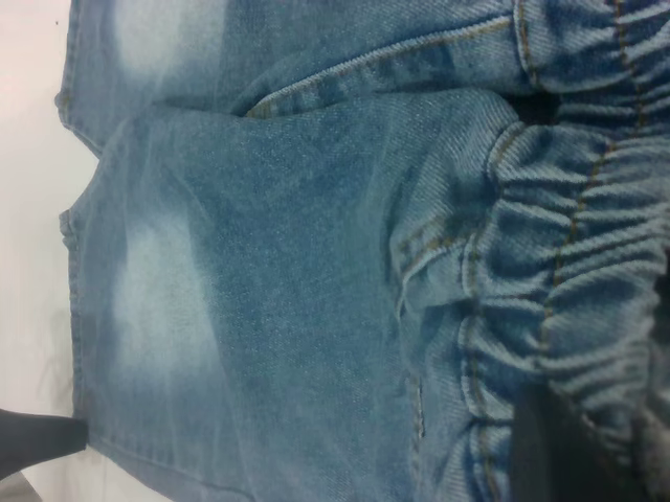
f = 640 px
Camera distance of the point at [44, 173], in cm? around 57.9cm
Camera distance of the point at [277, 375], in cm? around 29.2cm
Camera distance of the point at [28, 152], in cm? around 61.8cm
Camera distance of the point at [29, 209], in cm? around 61.4cm
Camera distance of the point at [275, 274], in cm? around 29.1cm
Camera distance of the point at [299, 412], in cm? around 28.2cm
